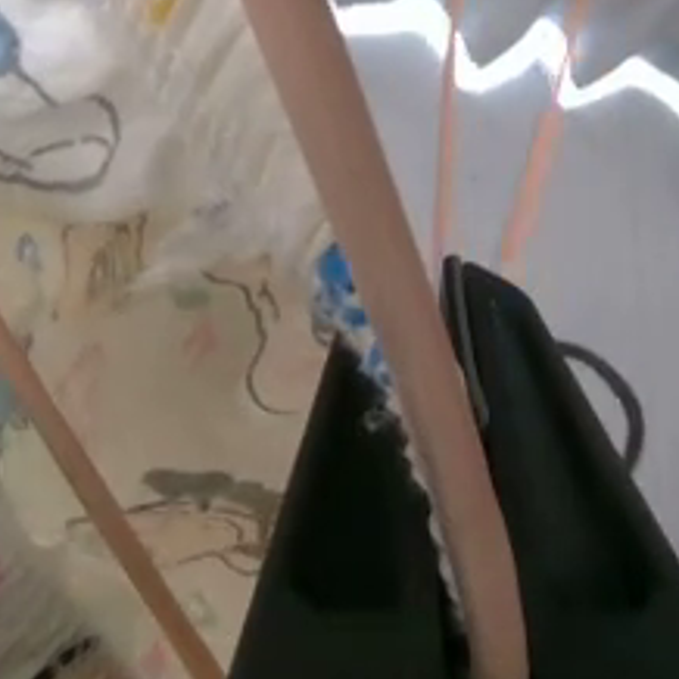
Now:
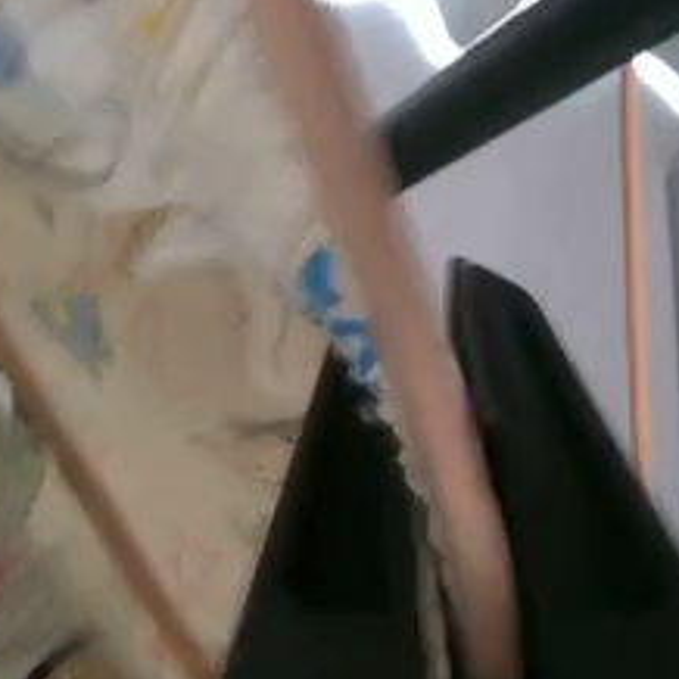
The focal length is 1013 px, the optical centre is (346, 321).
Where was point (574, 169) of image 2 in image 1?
[602, 207]
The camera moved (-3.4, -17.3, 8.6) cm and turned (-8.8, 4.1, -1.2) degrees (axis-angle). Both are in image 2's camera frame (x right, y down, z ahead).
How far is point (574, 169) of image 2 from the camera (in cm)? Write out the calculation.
In image 1: (602, 207)
Lens distortion: small
With the camera's turn undone = (602, 207) rotated by (8.8, -4.1, 1.2) degrees = (536, 53)
Shift in y = 53 - 169 = -116 px
Pixels from centre = 53 - 321 = -268 px
Depth = (focal length * move down - pixels from centre * move ahead) / shift = (1013 * (-17.3) - (-268) * 8.6) / (-116) = (-17524.9 - (-2304.8)) / (-116) = -15220.1 / (-116) = 131.2 cm
